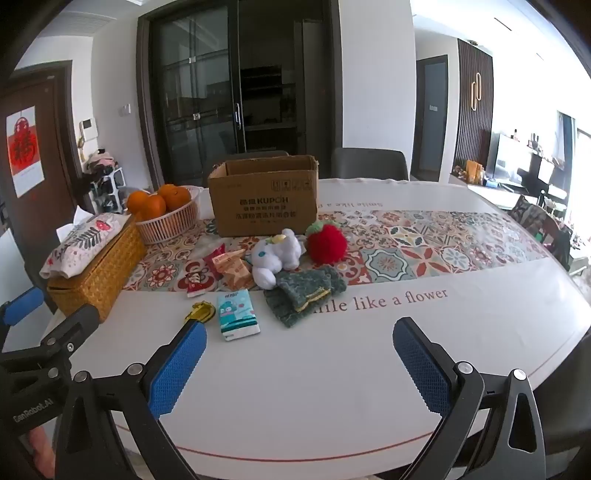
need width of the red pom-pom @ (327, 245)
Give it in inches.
about 2.9 inches
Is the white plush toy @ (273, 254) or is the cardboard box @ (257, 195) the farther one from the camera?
the cardboard box
